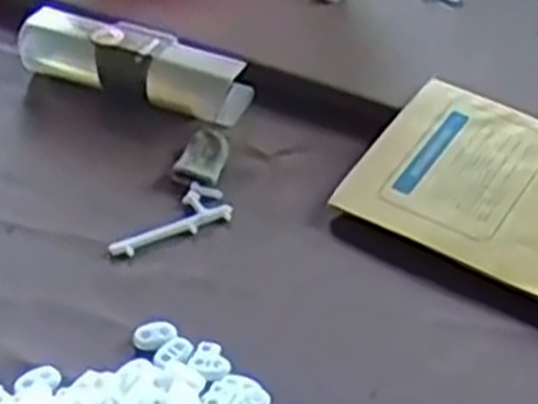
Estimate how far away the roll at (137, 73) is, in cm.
63.5
